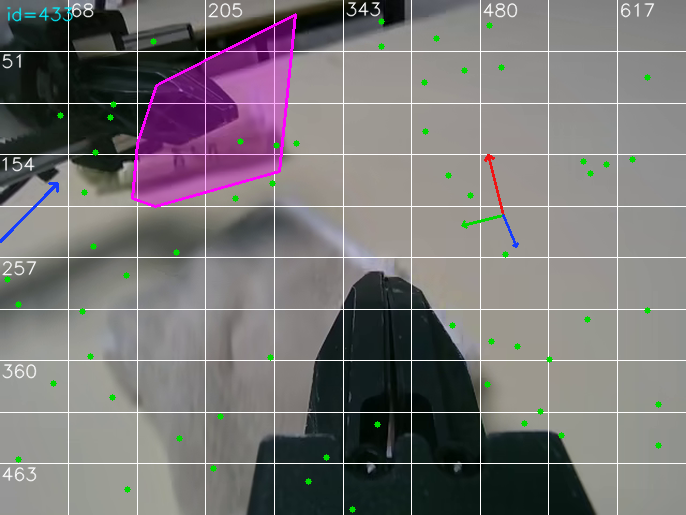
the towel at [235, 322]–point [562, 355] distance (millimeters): 162
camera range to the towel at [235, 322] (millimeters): 225
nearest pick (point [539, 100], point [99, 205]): point [99, 205]
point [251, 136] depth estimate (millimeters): 372
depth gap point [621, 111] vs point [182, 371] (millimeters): 197
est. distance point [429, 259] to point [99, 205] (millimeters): 270
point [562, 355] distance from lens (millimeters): 195
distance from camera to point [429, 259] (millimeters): 256
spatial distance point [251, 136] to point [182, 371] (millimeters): 232
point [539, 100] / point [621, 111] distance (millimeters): 75
